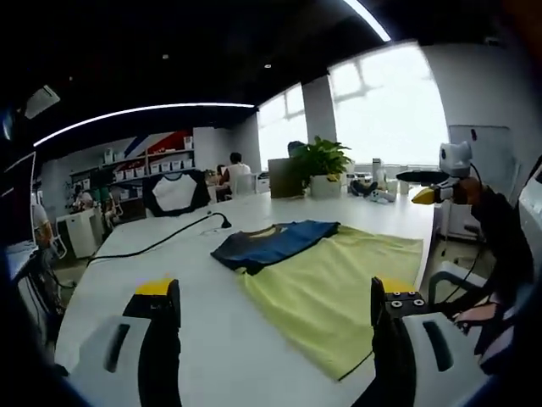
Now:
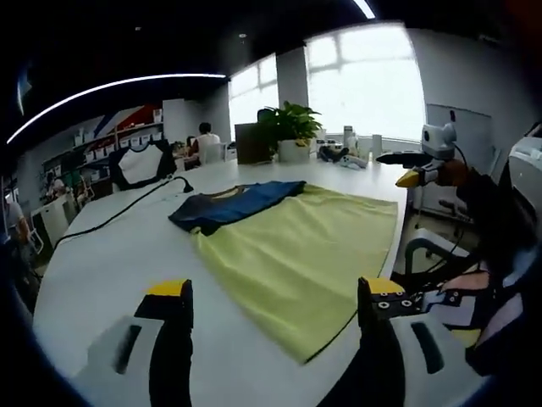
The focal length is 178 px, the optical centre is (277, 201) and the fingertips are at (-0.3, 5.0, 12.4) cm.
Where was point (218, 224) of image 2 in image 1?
[262, 265]
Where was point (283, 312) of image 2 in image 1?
[322, 342]
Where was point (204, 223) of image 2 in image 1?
[249, 264]
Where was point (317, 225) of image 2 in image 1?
[350, 265]
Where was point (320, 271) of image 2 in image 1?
[352, 308]
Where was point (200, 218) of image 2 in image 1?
[245, 259]
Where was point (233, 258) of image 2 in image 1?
[278, 297]
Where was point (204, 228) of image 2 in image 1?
[249, 268]
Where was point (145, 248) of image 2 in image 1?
[190, 283]
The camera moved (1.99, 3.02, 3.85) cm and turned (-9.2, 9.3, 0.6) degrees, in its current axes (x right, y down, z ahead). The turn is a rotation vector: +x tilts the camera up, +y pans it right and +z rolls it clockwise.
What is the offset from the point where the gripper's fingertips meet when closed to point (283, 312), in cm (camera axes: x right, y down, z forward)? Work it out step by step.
Match in image 1: (322, 342)
Lens distortion: too large to triangulate
Depth ≈ 14.2 cm
Right of the camera ≈ 0.6 cm
Down from the camera ≈ 10.2 cm
Offset = (right, down, depth) − fingertips = (0.6, 10.2, 14.2) − (-0.3, 5.0, 12.4) = (0.9, 5.2, 1.8) cm
Would closing now pinch that exact spot? no
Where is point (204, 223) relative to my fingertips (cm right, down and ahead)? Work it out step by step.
Match in image 1: (249, 264)
Lens distortion: too large to triangulate
Depth ≈ 29.1 cm
Right of the camera ≈ -12.7 cm
Down from the camera ≈ 3.8 cm
Offset = (right, down, depth) − fingertips = (-12.7, 3.8, 29.1) − (-0.3, 5.0, 12.4) = (-12.4, -1.2, 16.7) cm
Would closing now pinch that exact spot? no
